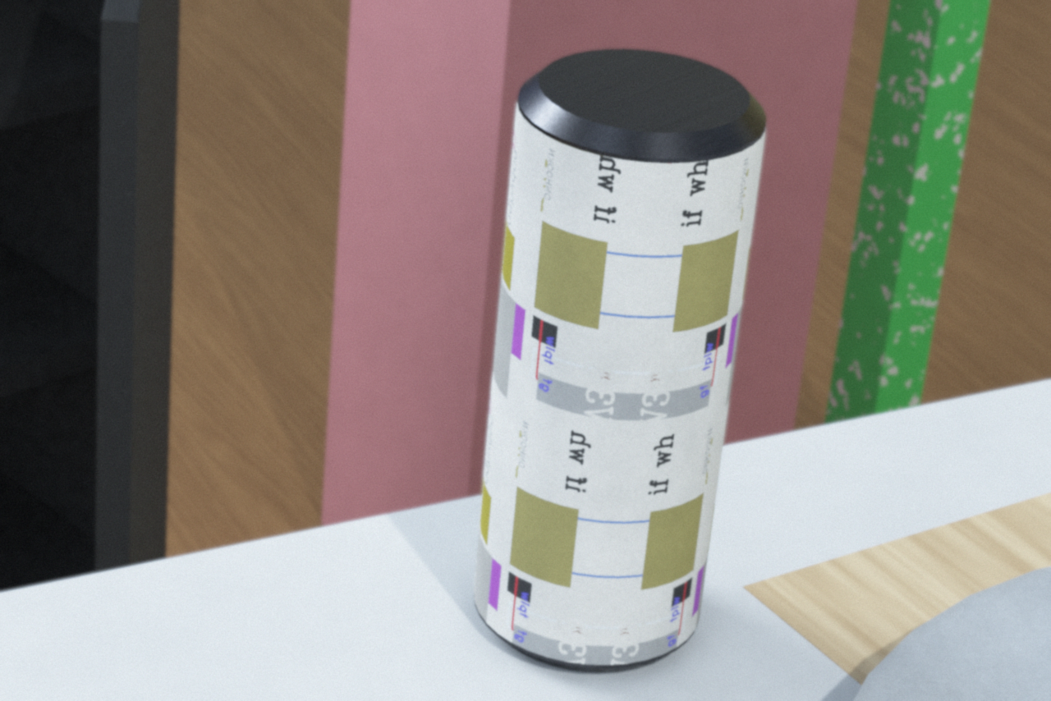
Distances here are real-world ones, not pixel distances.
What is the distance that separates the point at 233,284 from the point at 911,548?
1857 millimetres

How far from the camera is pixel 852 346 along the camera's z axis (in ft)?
6.84

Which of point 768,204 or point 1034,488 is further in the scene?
point 768,204

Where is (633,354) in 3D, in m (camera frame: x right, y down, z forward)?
(0.023, 0.001, 0.579)

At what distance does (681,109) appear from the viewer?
22.49 inches

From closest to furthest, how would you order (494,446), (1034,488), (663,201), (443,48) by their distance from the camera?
1. (663,201)
2. (494,446)
3. (1034,488)
4. (443,48)

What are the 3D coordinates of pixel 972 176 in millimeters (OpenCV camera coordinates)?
(465, -181, 2853)

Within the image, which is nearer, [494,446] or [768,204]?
[494,446]

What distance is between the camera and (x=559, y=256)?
0.57 meters

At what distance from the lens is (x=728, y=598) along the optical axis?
65.4 centimetres

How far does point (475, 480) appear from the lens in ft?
6.22

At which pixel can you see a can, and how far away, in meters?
[614,354], 0.579 meters

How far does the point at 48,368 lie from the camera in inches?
55.52

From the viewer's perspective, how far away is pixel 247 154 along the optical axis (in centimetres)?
275.1

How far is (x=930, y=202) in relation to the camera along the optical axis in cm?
200.1

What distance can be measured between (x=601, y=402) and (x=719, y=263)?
0.04 meters

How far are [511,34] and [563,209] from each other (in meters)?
1.18

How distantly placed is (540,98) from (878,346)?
1.51 metres
